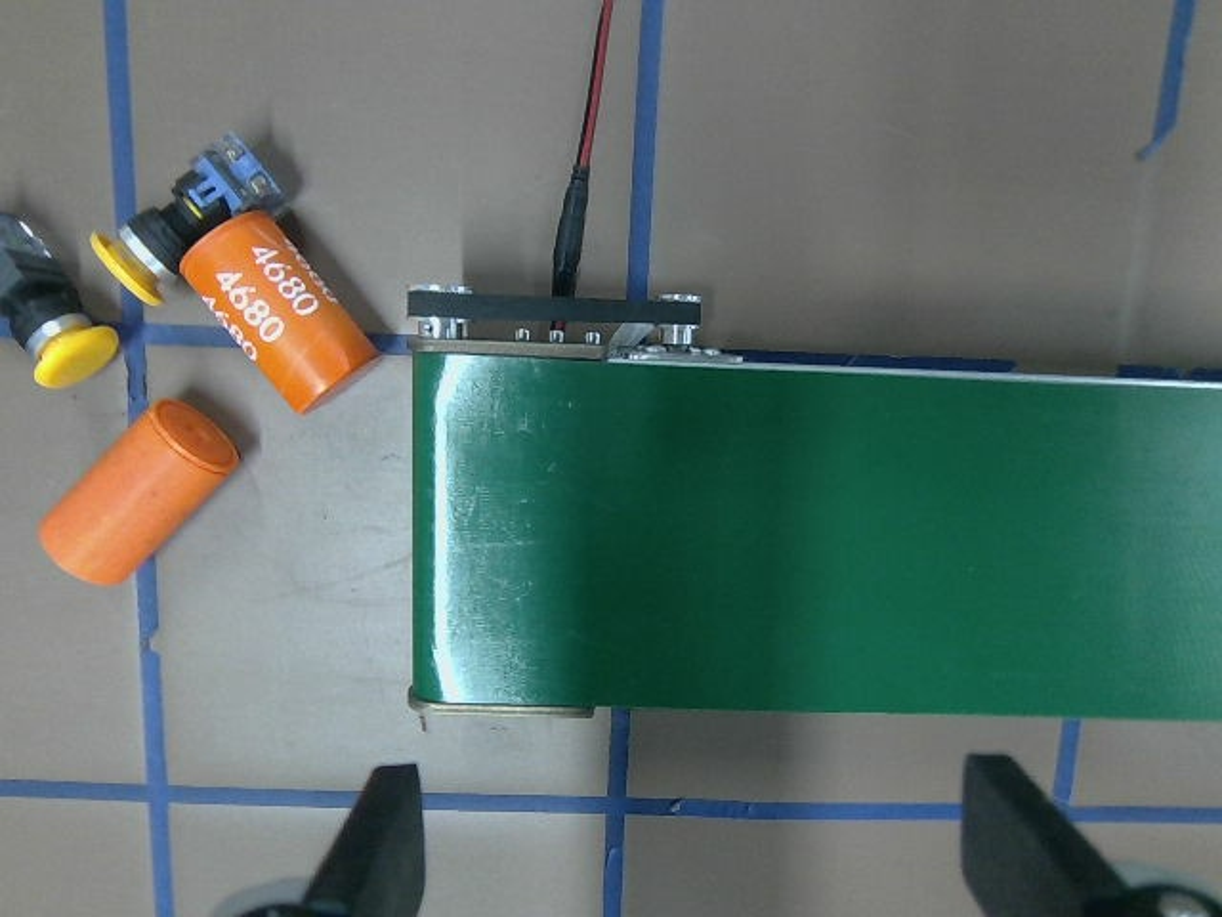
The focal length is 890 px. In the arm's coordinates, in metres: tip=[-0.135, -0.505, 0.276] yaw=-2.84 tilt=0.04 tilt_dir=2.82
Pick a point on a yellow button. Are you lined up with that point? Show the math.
Yellow button: at (73, 354)
Going straight down, the gripper lands at: (632, 531)
Offset right in the image ≈ -0.244 m
Offset up in the image ≈ 0.077 m
Image right, in the arm's axes = (cos(yaw), sin(yaw)) = (cos(-2.84), sin(-2.84)) = (-0.955, -0.297)
Image up, in the arm's axes = (-sin(yaw), cos(yaw)) = (0.297, -0.955)
Move = offset right · image right + offset up · image up = -0.244 · (-0.955, -0.297) + 0.077 · (0.297, -0.955) = (0.256, -0.001) m
New position = tip + move = (-0.135, -0.505) + (0.256, -0.001) = (0.121, -0.506) m
Length of the move = √(0.256² + (-0.001)²) = 0.256 m
Lined up (within 0.02 m)? 0.256 ≥ 0.02, so no
